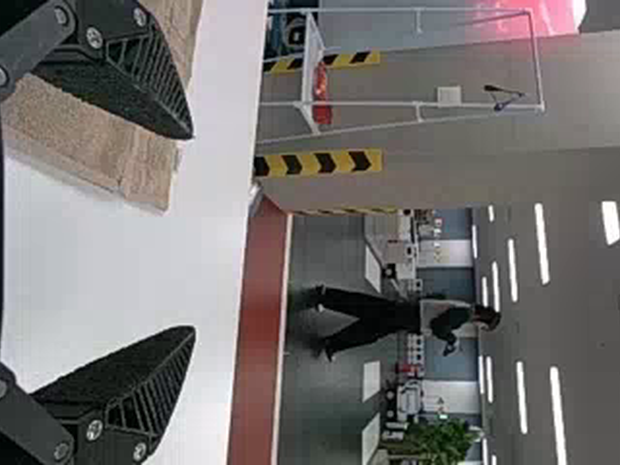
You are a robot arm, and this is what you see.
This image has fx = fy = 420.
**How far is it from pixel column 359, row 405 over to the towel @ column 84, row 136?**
6.15 m.

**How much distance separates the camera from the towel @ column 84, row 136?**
0.31 m.

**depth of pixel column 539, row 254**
6.10 m.

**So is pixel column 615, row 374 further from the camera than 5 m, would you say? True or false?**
False.

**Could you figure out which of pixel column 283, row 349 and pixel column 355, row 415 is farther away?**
Pixel column 355, row 415.

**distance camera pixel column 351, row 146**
2.23 m.

